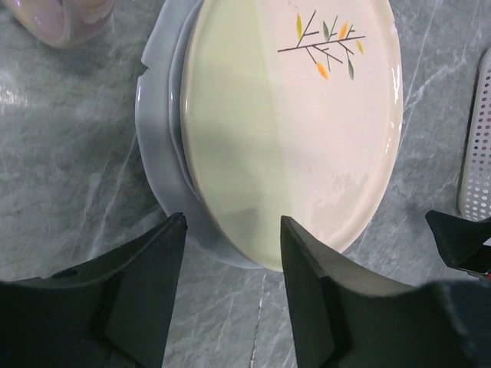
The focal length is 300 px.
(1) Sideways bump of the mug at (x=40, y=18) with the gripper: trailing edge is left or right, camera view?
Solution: Right
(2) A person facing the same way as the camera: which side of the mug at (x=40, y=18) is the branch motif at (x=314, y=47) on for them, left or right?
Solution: Right
